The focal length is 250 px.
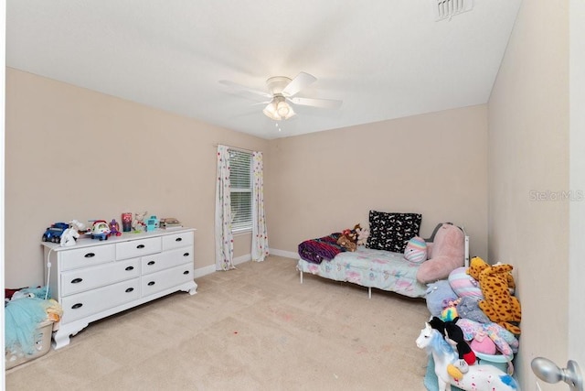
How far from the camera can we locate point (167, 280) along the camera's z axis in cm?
289

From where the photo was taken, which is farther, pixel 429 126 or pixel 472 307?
pixel 429 126

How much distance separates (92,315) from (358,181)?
3.66 m

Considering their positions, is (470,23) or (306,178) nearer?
(470,23)

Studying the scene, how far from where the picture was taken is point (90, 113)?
2670 mm

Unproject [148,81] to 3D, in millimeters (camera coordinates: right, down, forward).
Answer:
(-1432, -1137, 2467)

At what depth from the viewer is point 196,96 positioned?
9.34 feet

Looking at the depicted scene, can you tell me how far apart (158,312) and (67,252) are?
1.04 m

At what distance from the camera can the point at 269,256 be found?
4.89 meters

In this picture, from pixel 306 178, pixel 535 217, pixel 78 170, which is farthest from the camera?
pixel 306 178

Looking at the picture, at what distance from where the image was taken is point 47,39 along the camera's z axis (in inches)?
71.7

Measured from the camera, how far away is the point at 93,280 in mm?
2287

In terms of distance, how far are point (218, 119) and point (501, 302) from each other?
146 inches

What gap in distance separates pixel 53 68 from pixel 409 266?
403cm

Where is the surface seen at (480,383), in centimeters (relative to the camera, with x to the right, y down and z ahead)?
(106, 106, 140)

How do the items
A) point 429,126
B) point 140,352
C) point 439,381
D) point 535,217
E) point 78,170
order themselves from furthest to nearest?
1. point 429,126
2. point 78,170
3. point 140,352
4. point 439,381
5. point 535,217

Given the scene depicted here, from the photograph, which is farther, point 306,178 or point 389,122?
point 306,178

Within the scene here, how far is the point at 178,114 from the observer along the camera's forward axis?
3.48 metres

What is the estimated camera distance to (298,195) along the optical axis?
4.74 m

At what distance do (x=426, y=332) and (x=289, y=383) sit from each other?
3.15 ft

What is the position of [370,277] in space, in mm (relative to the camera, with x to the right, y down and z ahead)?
(944, 994, 2996)

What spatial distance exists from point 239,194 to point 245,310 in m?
2.35

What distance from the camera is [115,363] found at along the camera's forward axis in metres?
1.86
